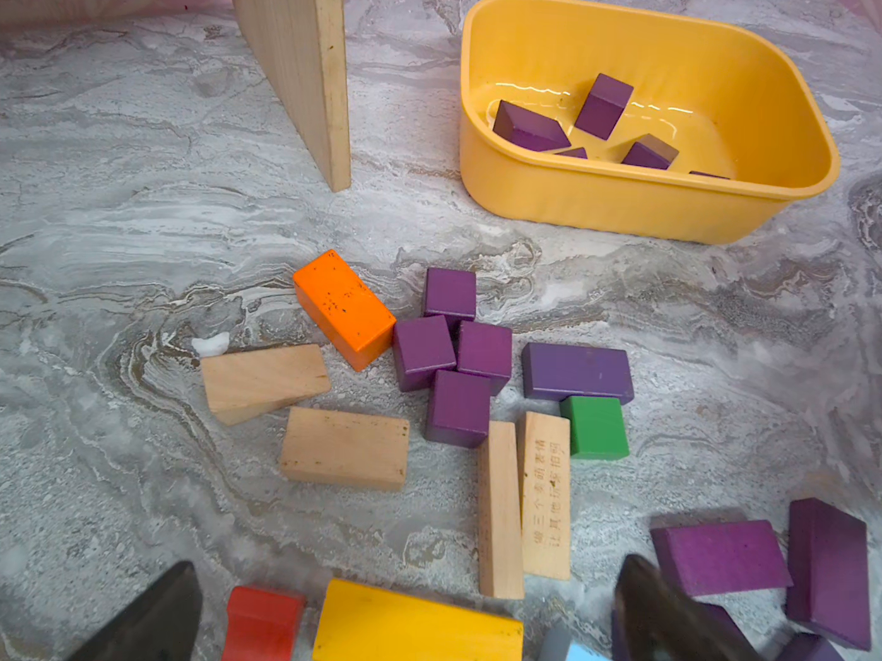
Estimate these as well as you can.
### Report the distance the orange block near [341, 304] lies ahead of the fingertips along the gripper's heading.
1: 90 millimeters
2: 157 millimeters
2

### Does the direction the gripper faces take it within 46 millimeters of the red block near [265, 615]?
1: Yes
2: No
2

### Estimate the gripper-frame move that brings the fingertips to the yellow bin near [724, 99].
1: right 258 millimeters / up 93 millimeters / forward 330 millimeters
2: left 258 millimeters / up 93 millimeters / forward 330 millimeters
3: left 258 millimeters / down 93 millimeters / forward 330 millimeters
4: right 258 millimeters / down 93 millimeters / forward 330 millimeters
1

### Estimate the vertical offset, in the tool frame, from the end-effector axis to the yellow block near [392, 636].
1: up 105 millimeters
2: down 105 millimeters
2

